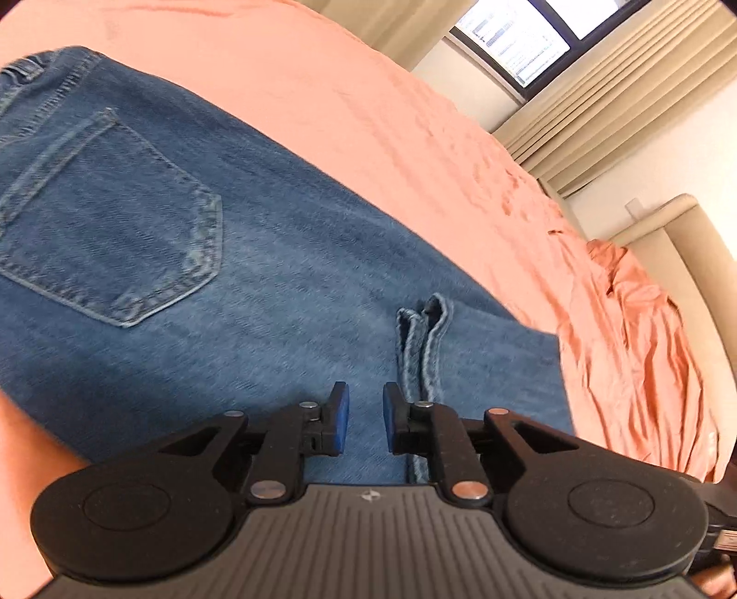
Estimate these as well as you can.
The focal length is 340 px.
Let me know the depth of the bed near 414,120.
about 0.506m

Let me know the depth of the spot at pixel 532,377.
about 0.370m

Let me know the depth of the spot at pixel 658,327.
about 0.799m

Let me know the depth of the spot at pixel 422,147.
about 0.468m

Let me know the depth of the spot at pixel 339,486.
about 0.064m

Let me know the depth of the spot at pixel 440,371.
about 0.277m

